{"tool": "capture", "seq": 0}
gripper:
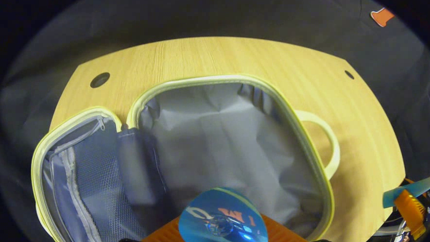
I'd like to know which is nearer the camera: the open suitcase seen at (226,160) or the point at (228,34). The open suitcase seen at (226,160).
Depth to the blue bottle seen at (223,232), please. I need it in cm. About 6.3 centimetres.
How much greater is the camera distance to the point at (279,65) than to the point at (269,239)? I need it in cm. About 34.1 centimetres.
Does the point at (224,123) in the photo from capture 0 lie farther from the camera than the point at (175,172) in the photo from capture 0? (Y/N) Y.
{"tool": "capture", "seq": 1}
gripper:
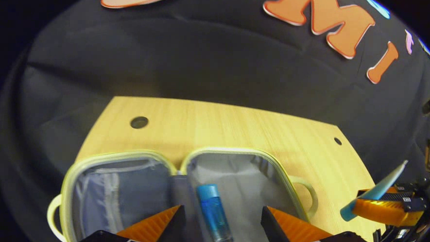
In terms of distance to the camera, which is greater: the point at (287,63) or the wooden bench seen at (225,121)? The wooden bench seen at (225,121).
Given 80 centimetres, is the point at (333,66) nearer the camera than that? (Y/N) Y.
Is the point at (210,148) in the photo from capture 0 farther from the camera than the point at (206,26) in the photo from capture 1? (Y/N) N.
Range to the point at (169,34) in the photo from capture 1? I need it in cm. About 33.8 centimetres.
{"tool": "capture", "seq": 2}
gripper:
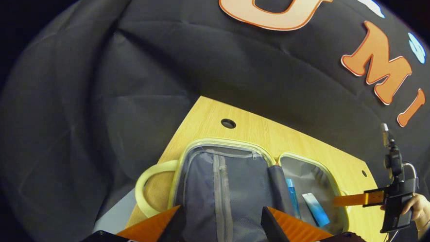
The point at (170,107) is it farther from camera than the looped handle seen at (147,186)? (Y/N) Y.
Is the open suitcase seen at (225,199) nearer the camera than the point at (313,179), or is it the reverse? The open suitcase seen at (225,199).
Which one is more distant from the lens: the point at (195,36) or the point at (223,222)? The point at (195,36).
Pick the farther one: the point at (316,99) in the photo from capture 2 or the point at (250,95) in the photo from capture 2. The point at (250,95) in the photo from capture 2.
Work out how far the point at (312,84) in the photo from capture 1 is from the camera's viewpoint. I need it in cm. About 47.3 centimetres.
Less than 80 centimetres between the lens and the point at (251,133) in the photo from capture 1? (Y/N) Y.
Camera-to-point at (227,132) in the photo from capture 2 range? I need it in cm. About 53.8 centimetres.
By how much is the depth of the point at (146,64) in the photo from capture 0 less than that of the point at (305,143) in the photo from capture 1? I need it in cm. 19.9 centimetres.
